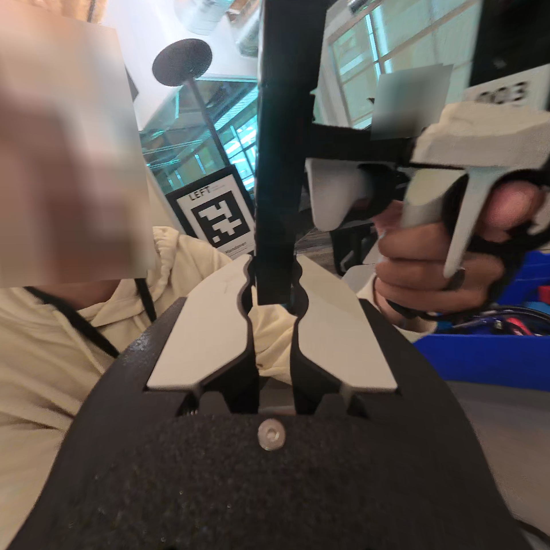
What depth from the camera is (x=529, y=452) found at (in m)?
0.26

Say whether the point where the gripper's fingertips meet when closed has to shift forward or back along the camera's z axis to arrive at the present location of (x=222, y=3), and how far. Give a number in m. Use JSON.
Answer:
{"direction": "forward", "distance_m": 2.249}

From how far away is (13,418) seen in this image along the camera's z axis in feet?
0.87

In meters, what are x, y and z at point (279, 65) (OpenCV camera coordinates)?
(0.001, -0.070, 0.077)

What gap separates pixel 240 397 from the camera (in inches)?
16.93

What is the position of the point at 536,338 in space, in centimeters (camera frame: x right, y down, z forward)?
(29.8, 7.2, 26.2)

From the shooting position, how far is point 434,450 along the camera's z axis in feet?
0.17

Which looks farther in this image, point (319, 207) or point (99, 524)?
point (319, 207)

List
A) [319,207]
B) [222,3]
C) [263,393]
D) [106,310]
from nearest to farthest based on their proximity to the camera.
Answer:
[319,207] → [106,310] → [263,393] → [222,3]

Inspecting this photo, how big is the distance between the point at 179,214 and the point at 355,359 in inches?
30.84

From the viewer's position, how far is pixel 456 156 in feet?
0.21

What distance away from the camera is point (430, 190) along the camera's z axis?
0.447ft

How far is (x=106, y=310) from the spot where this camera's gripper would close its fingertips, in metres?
0.33

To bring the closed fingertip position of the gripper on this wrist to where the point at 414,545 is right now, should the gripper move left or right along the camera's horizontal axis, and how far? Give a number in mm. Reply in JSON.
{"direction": "right", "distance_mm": 23}

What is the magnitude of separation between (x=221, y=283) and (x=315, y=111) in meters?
5.59

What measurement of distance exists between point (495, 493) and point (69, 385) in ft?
1.42

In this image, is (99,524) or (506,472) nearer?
(99,524)

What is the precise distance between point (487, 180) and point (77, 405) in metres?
0.46

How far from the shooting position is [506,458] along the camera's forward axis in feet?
0.85

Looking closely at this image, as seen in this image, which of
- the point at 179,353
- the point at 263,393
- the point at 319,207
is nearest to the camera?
the point at 179,353

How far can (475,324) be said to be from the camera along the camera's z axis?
39.1 cm

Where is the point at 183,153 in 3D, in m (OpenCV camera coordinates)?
(-1.708, -2.267, 4.293)

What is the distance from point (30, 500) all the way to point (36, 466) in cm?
2.9

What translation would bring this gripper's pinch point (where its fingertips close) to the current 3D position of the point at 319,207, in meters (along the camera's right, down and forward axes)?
(0.029, -0.033, 0.004)

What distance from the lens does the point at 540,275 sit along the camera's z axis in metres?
0.39

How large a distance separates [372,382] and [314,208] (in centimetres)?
11.1
